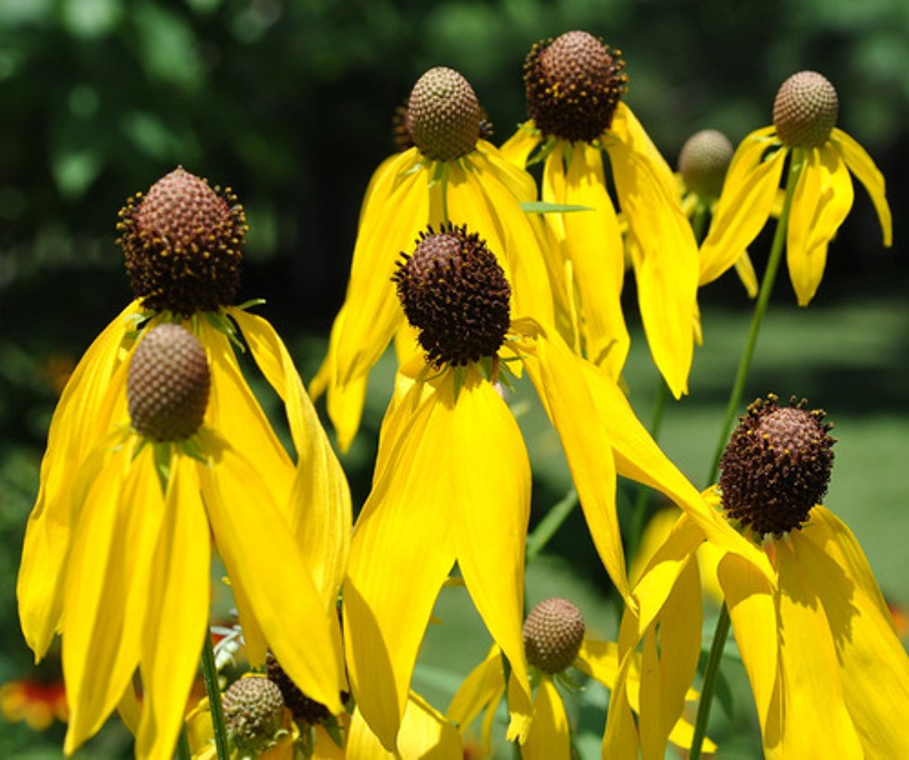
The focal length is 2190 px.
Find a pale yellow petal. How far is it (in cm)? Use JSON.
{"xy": [311, 466], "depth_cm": 27.4}
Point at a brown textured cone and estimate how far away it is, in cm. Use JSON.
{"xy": [182, 244], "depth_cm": 30.2}
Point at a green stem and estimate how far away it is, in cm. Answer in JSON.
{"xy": [755, 320], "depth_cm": 35.0}
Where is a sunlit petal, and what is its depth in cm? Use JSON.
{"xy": [817, 217], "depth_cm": 37.8}
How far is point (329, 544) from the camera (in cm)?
27.2
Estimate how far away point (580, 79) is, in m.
0.38
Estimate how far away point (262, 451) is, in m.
0.29
